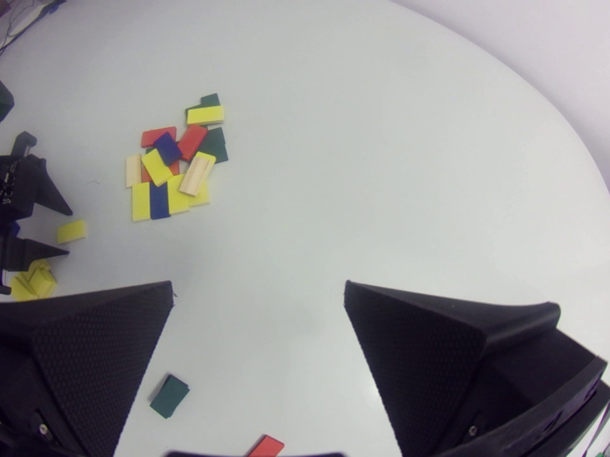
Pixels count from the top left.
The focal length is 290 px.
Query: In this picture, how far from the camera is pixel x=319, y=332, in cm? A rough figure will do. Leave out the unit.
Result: 25
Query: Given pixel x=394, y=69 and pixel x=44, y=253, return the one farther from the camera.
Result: pixel x=394, y=69
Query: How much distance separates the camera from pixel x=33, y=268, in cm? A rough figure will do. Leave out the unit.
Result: 21
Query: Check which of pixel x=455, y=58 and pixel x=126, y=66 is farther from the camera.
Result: pixel x=455, y=58
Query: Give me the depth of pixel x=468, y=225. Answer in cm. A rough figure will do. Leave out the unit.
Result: 30
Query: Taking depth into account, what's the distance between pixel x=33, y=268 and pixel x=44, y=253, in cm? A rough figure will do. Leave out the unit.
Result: 5
